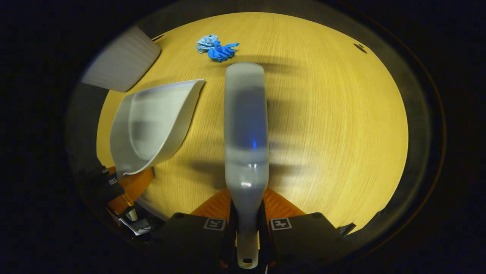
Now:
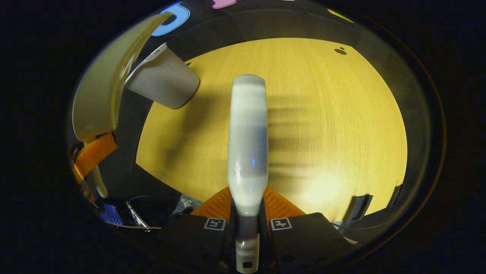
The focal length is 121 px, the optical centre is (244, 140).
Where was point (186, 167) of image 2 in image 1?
hidden
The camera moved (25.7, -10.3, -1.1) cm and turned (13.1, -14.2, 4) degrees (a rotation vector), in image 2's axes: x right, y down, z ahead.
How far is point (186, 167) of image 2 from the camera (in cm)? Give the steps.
Same point in image 1: hidden, so can't triangulate
Depth by eye ~ 30.2 cm
